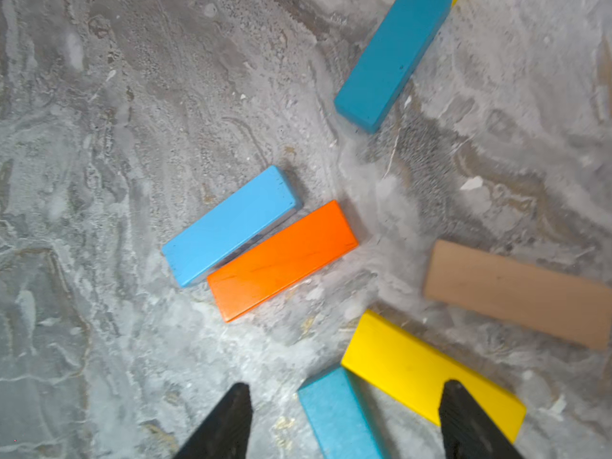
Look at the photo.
Identify whether the end effector should move up or down in the wrist image to point at the deeper teal block at (397, 47). Answer: Up
gripper axis vs the bright orange block at (317, 240): inside 1 centimeter? (Y/N) Answer: N
Do we move right or left to line up with the short yellow block at (387, 356)? Answer: Right
Quick one: is the deeper teal block at (397, 47) leftward of the tool tip? (Y/N) Answer: N
